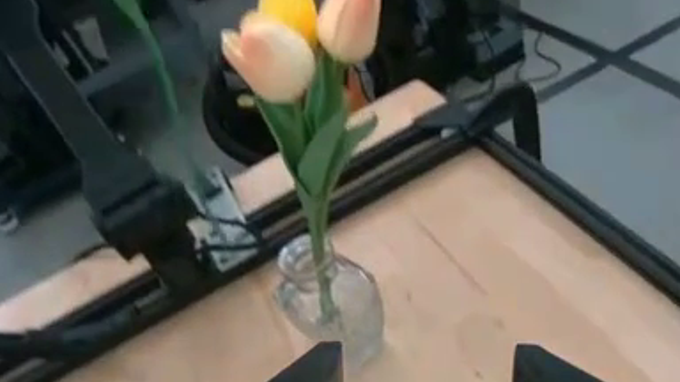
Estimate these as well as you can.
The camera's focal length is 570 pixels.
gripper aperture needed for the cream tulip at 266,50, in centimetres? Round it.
4 centimetres wide.
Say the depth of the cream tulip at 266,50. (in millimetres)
The depth is 273 millimetres.
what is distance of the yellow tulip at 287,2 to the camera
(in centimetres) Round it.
Its depth is about 30 centimetres.
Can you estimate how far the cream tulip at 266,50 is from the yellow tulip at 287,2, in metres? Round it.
approx 0.04 metres
